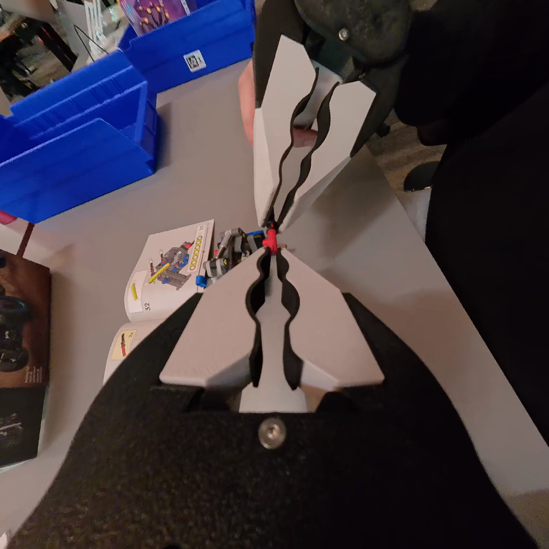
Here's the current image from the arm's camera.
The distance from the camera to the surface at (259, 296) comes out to 4.2 inches.
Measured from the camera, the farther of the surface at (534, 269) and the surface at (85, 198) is the surface at (85, 198).
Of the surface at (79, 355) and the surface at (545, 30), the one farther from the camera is the surface at (79, 355).
